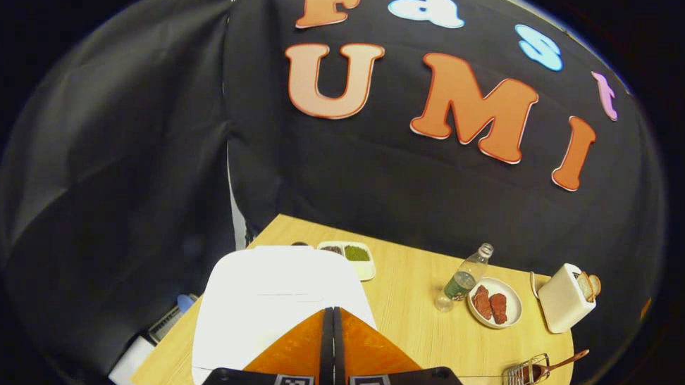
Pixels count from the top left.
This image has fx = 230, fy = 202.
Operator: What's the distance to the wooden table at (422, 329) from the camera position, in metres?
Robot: 0.390 m
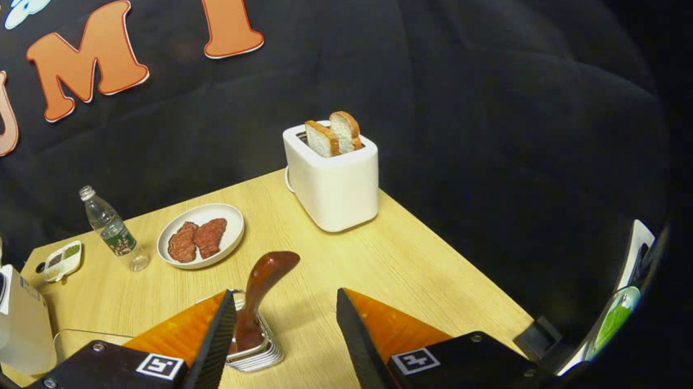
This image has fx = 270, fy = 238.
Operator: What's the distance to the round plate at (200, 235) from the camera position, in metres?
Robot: 0.475 m
